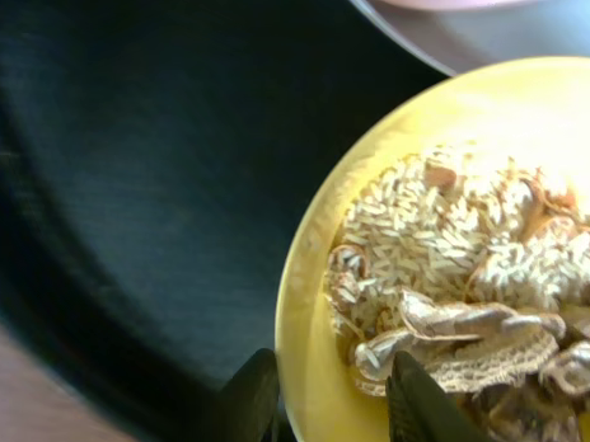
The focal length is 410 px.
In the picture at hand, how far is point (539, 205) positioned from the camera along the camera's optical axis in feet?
0.35

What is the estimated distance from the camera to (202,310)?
139mm

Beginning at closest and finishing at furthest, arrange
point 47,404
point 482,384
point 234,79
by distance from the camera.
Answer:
point 482,384 < point 234,79 < point 47,404

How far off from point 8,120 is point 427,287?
0.14 metres

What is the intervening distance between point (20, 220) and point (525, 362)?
0.15 metres

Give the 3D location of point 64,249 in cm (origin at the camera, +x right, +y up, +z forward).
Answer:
(-7.4, -0.9, 13.9)

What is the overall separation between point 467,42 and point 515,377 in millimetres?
98

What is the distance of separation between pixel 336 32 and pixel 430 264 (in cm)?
7.6

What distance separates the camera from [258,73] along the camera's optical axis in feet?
0.42

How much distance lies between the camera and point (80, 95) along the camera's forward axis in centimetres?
13.3

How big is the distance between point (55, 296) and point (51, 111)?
0.190 feet

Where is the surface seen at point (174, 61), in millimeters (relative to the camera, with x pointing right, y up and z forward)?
(-37, 49, 130)

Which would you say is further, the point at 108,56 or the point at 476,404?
the point at 108,56

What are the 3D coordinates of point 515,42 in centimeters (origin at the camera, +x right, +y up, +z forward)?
(6.9, 5.6, 12.2)

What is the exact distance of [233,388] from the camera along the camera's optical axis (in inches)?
2.94

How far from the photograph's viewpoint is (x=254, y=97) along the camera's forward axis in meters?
0.13

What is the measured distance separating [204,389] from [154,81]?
0.10 metres

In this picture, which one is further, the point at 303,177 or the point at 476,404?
the point at 303,177

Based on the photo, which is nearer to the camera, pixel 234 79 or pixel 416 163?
pixel 416 163

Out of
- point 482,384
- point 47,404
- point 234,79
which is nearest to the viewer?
point 482,384

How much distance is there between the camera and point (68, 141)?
135mm

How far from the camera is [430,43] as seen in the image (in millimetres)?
119

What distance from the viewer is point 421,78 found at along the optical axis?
0.13m
